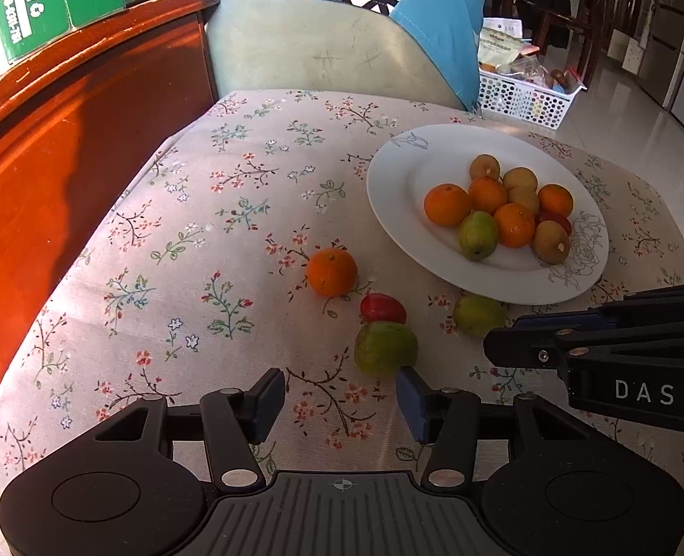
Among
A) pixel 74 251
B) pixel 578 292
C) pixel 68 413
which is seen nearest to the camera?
pixel 68 413

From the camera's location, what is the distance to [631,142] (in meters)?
1.152

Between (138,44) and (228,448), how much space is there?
14.28 inches

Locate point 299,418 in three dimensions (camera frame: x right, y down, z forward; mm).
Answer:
(-22, 72, 171)

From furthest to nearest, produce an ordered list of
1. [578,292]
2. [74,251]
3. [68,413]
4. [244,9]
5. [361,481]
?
[244,9], [74,251], [578,292], [68,413], [361,481]

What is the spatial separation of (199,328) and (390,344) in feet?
0.382

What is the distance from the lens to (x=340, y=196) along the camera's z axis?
0.904 feet

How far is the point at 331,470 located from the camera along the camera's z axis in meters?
0.155

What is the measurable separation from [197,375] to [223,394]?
9.7 centimetres

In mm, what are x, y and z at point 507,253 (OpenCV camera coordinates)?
(117, -18, 231)

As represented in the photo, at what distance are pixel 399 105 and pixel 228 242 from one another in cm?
24.4

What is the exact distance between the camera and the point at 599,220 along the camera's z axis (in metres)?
0.241

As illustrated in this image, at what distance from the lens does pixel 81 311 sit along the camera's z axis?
0.690 feet

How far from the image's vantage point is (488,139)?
0.307 m

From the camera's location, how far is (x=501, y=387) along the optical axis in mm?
177

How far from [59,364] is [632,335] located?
1.028ft

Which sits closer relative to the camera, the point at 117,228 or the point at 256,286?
the point at 256,286

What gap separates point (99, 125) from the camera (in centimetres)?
24.1

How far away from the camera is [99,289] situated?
0.222 meters

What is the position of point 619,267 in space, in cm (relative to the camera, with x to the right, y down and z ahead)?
(23.4, -1.2, 23.1)

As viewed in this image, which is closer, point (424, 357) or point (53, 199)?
point (424, 357)

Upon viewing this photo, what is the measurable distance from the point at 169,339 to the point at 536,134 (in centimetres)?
41.4

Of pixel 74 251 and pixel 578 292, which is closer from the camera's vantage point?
pixel 578 292
